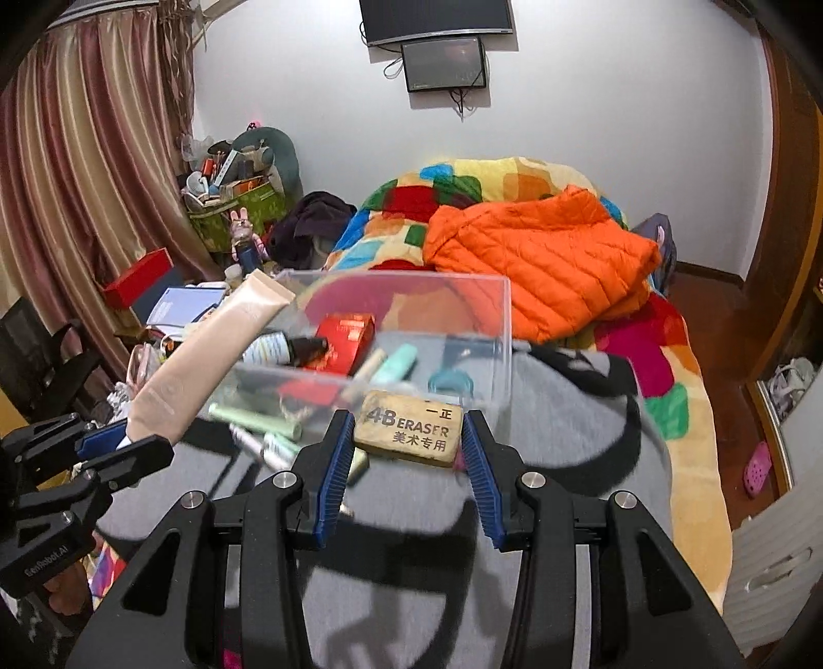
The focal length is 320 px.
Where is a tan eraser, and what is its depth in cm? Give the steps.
Position in the image: (408, 427)
Edge pixels: (402, 458), (413, 396)
Size in pixels = sqrt((413 - 402)^2 + (458 - 396)^2) = 63 px
Physical size: about 2.5 cm
Distance = focal length * physical size / size in pixels = 320 * 2.5 / 63 = 12.7 cm
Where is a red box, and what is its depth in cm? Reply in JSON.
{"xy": [345, 335], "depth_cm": 32.0}
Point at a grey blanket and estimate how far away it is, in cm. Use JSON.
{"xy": [566, 442], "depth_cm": 22.2}
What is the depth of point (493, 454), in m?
0.091
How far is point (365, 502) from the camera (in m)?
0.202
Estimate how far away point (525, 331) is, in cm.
44.5
